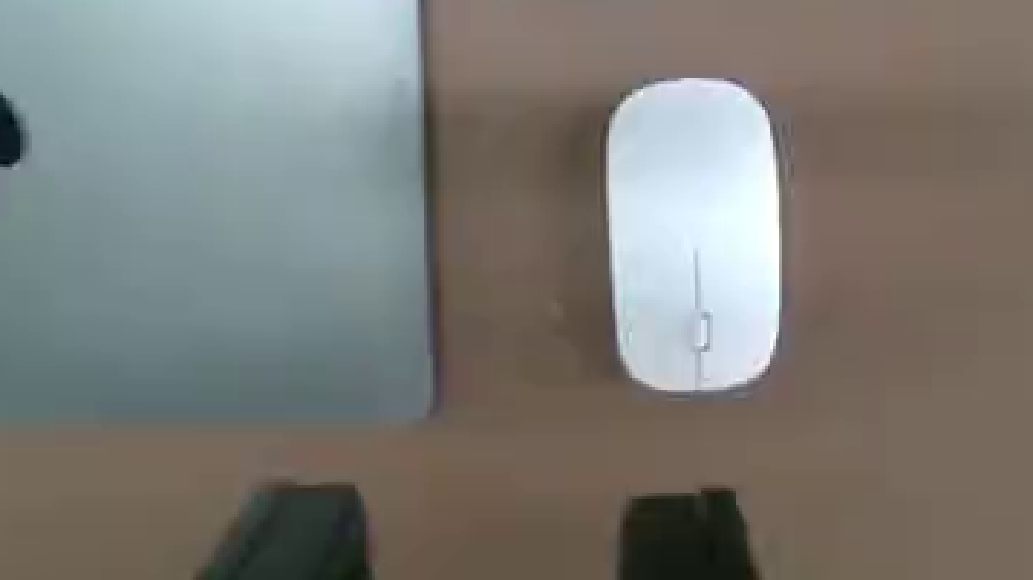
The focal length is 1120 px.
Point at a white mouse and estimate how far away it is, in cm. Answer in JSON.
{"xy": [693, 168], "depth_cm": 38.0}
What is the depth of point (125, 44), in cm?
37.9
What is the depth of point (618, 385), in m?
0.411
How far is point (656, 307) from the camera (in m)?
0.389
